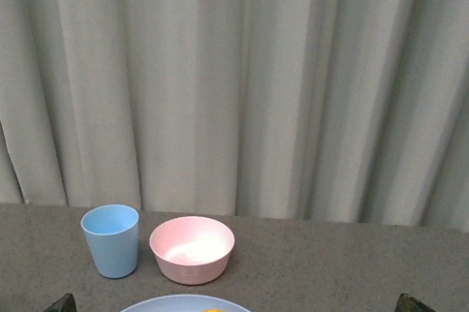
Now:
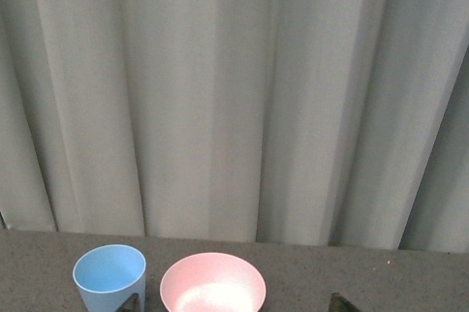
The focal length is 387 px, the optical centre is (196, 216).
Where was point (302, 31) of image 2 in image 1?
[266, 39]
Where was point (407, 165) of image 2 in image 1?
[356, 148]
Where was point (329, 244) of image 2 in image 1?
[298, 217]
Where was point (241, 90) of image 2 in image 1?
[218, 85]
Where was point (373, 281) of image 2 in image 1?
[328, 244]
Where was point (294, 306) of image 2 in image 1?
[260, 260]
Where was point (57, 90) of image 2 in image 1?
[72, 84]
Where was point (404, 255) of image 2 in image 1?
[358, 226]
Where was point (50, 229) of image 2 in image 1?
[62, 203]
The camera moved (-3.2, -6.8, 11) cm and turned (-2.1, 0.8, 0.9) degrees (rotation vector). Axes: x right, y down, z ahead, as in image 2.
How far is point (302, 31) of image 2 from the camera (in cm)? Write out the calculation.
Match in image 1: (266, 39)
Lens distortion: small
Corrected for the turn = (266, 39) rotated by (2.1, -0.8, -0.9) degrees = (259, 21)
Disparity in x = 259 - 302 = -43 px
Pixels from centre = 259 - 196 = 63 px
Depth = (focal length * move right - pixels from centre * move ahead) / disparity = (387 * (-3.2) - 63 * 11) / (-43) = (-1238.4 - 693) / (-43) = -1931.4 / (-43) = 44.9 cm
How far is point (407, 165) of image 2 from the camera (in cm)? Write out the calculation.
Match in image 1: (356, 148)
Lens distortion: small
Corrected for the turn = (356, 148) rotated by (2.1, -0.8, -0.9) degrees = (350, 131)
Disparity in x = 350 - 407 = -57 px
Pixels from centre = 350 - 196 = 154 px
Depth = (focal length * move right - pixels from centre * move ahead) / disparity = (387 * (-3.2) - 154 * 11) / (-57) = (-1238.4 - 1694) / (-57) = -2932.4 / (-57) = 51.4 cm
